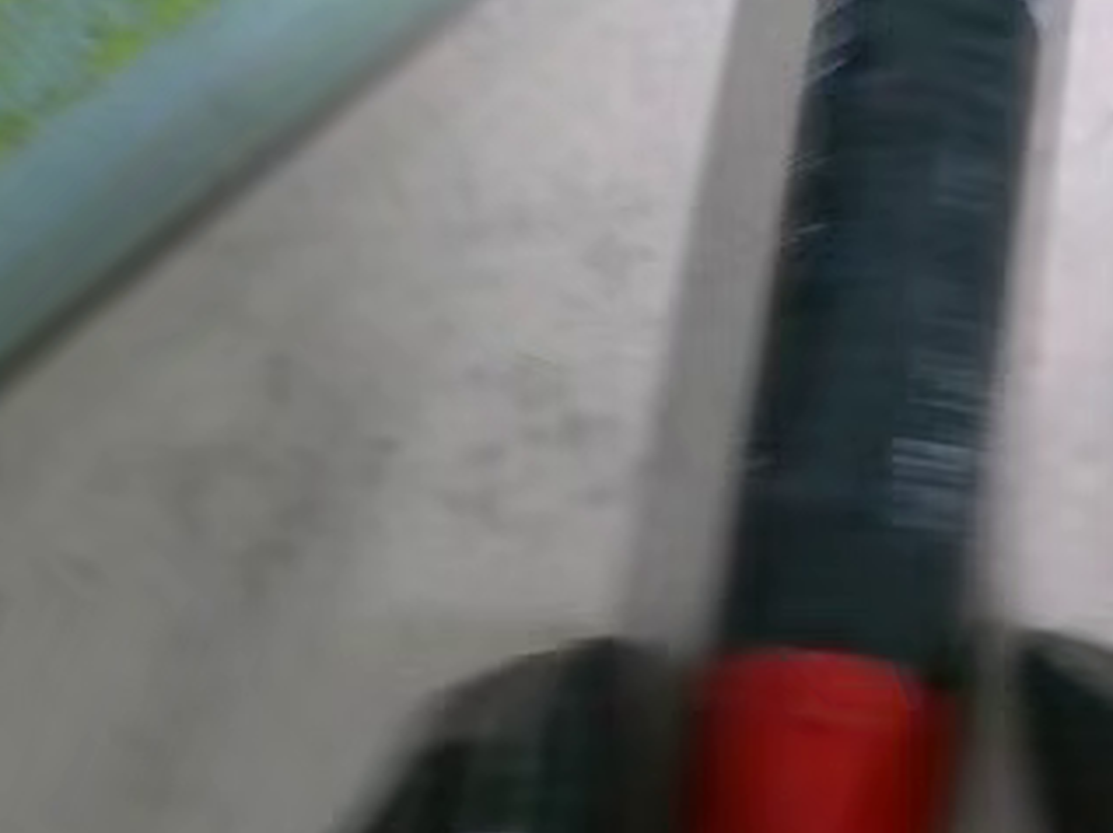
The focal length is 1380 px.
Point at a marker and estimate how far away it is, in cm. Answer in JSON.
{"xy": [820, 771], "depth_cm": 9.1}
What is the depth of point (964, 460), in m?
0.099
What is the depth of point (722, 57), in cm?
12.0
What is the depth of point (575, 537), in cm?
10.6
